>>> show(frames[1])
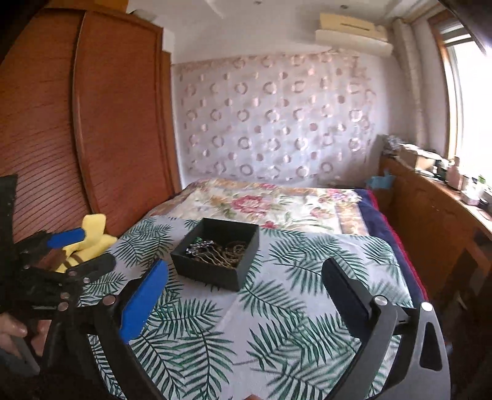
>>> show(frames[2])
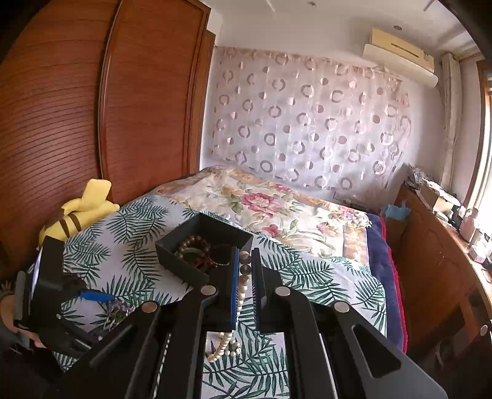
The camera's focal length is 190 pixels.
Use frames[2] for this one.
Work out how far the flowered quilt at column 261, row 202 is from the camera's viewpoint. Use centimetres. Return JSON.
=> {"answer_cm": 120.8}
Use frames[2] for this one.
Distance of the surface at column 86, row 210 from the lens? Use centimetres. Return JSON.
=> {"answer_cm": 54.0}
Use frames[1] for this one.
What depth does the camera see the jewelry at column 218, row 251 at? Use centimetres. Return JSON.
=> {"answer_cm": 36.4}
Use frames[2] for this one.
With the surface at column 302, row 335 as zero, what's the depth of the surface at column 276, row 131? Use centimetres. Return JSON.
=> {"answer_cm": 191.6}
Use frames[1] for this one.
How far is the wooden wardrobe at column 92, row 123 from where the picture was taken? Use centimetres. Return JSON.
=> {"answer_cm": 66.2}
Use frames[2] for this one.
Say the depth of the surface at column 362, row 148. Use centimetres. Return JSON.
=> {"answer_cm": 164.1}
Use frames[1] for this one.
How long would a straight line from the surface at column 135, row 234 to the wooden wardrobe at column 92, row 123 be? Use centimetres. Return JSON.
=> {"answer_cm": 72.3}
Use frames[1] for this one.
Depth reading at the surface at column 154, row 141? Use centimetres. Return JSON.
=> {"answer_cm": 119.7}
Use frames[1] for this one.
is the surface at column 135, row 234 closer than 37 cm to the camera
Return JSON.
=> {"answer": false}
